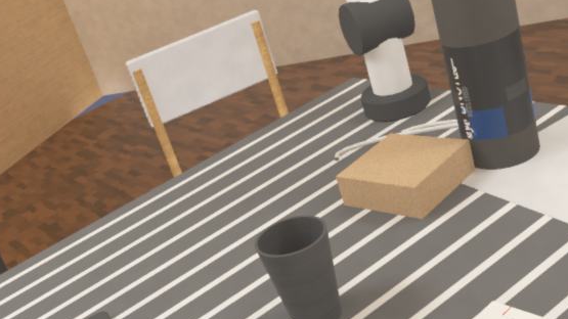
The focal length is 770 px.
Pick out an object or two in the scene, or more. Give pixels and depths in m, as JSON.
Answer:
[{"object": "cup", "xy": [302, 270], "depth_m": 0.695}, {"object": "box", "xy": [406, 174], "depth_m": 0.876}]

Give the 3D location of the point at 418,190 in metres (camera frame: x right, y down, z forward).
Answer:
(0.147, 0.034, 0.849)

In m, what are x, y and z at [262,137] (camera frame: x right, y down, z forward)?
(-0.034, -0.035, 1.224)

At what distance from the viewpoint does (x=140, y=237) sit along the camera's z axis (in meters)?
1.027

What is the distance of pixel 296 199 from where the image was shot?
0.994 metres

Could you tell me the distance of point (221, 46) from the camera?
2.267m

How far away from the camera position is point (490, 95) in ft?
2.863

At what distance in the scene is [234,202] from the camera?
1.039 meters

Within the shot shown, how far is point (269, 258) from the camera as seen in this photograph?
69.4 cm

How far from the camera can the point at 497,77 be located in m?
0.863

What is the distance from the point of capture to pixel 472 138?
2.991 feet

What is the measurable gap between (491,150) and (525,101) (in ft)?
0.219
